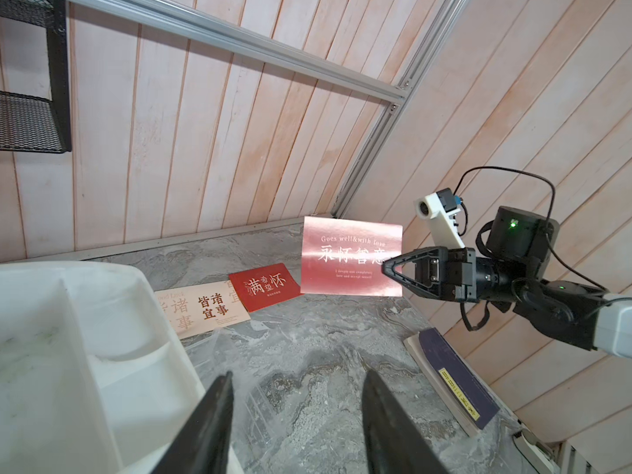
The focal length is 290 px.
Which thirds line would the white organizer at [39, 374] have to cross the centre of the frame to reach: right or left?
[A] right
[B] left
[A] right

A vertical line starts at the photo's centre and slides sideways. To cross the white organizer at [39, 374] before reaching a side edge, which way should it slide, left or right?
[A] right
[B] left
[B] left

